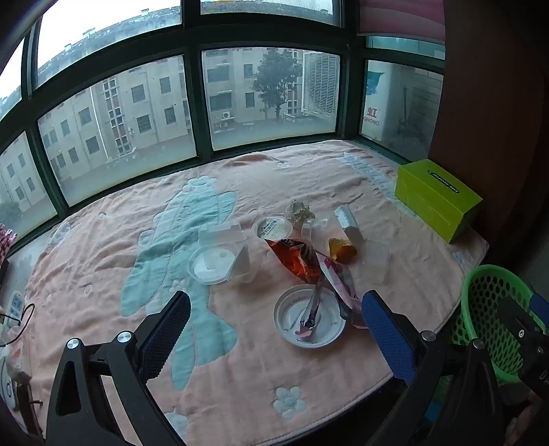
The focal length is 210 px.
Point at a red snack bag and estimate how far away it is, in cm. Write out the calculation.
Position in the image: (294, 254)
Edges: (278, 240), (320, 274)
Span in the image = √((320 - 278)² + (274 - 240)²) = 54 px
Real span ≈ 7.8 cm
Distance from the camera = focal length × real span / span in the image = 210 × 7.8 / 54 = 30.3 cm
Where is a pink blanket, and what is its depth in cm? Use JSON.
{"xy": [266, 390], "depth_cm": 19.7}
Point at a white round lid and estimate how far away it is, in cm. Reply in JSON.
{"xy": [290, 305], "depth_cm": 28.5}
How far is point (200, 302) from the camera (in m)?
0.292
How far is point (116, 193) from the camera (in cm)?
55.2
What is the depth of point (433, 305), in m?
0.254
